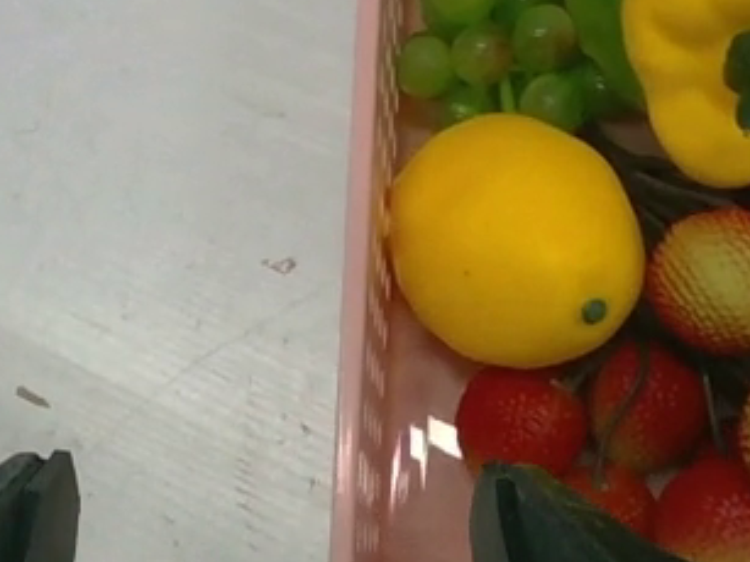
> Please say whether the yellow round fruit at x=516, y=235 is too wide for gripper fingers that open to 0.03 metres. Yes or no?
Yes.
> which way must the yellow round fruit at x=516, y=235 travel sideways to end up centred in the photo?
left
